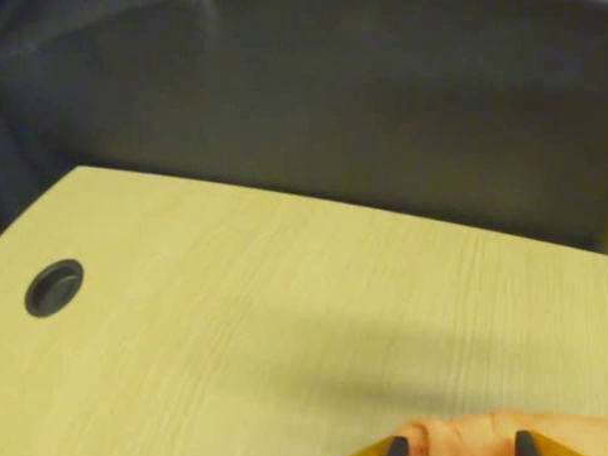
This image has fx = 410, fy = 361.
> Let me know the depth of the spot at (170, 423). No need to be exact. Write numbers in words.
two hundred ten millimetres
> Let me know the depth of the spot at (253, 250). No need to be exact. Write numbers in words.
three hundred twenty-two millimetres
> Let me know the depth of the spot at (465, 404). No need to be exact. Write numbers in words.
one hundred ninety-two millimetres
